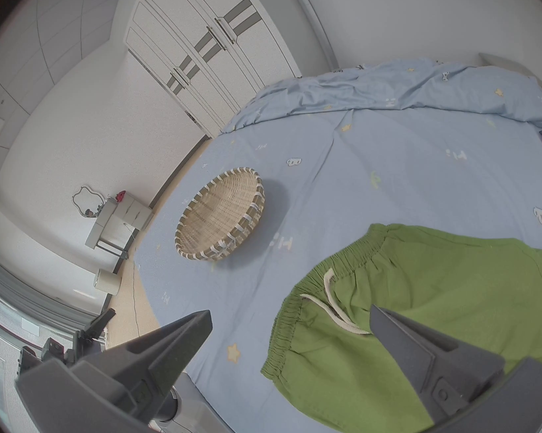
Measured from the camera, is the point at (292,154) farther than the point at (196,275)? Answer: yes
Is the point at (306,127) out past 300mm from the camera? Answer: yes
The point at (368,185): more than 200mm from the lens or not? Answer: yes
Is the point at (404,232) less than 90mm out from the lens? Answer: no
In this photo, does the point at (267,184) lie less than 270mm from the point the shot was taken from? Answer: no
